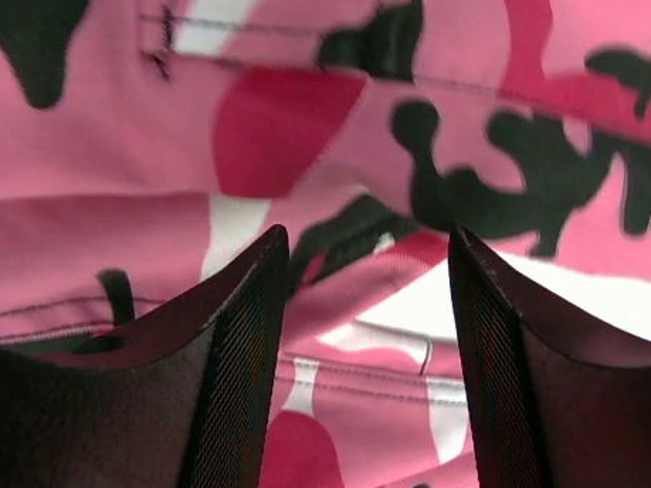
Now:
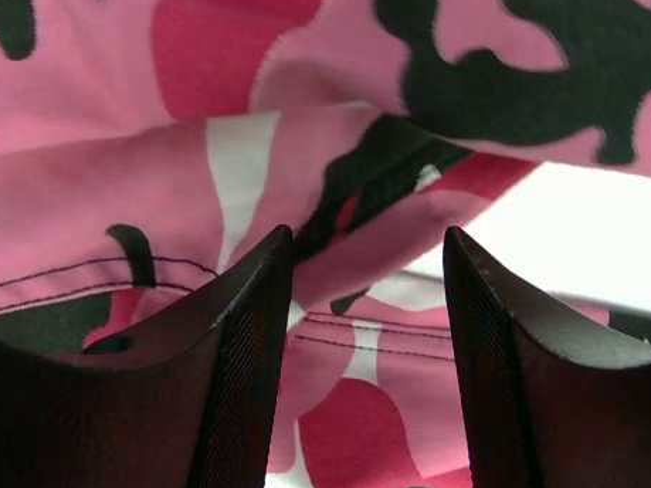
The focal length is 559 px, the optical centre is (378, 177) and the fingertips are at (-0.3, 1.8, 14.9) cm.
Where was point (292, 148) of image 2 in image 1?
[284, 212]
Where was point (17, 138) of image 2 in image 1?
[32, 183]
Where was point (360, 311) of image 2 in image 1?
[303, 350]
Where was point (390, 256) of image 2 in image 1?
[342, 307]
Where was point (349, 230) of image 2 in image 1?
[313, 282]
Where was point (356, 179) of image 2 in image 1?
[325, 240]
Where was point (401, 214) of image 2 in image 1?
[358, 272]
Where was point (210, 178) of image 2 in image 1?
[209, 235]
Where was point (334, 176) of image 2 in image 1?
[307, 237]
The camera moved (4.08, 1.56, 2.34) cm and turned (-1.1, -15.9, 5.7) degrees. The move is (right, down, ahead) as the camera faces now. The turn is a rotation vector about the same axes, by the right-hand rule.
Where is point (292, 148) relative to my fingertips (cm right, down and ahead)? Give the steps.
In image 1: (284, 212)
Lens distortion: small
Corrected for the turn = (284, 212) rotated by (1.1, 15.9, -5.7) degrees = (443, 202)
Shift in x = 443 - 292 = 151 px
Pixels from centre = 443 - 378 = 65 px
Depth = (focal length * move right - pixels from centre * move ahead) / shift = (559 * 4.08 - 65 * 2.34) / 151 = (2280.72 - 152.1) / 151 = 2128.62 / 151 = 14.1 cm
Right of the camera = (x - centre x) * depth / focal length = (292 - 378) * 14.1 / 559 = -2.2 cm
Down from the camera = (y - centre y) * depth / focal length = (148 - 177) * 14.1 / 559 = -0.7 cm
Offset = (right, down, depth) - fingertips = (-2.2, -0.7, 14.1) - (-0.3, 1.8, 14.9) = (-1.9, -2.5, -0.8) cm
Is that point where the fingertips would close? no
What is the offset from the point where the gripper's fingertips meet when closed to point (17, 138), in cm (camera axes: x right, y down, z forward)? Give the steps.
In image 1: (32, 183)
Lens distortion: small
Corrected for the turn = (32, 183) rotated by (1.1, 15.9, -5.7) degrees = (221, 195)
Shift in x = 221 - 17 = 204 px
Pixels from centre = 221 - 378 = -157 px
Depth = (focal length * move right - pixels from centre * move ahead) / shift = (559 * 4.08 - (-157) * 2.34) / 204 = (2280.72 - (-367.38)) / 204 = 2648.1 / 204 = 13.0 cm
Right of the camera = (x - centre x) * depth / focal length = (17 - 378) * 13.0 / 559 = -8.4 cm
Down from the camera = (y - centre y) * depth / focal length = (138 - 177) * 13.0 / 559 = -0.9 cm
Offset = (right, down, depth) - fingertips = (-8.4, -0.9, 13.0) - (-0.3, 1.8, 14.9) = (-8.1, -2.7, -1.9) cm
Is that point where the fingertips would close? no
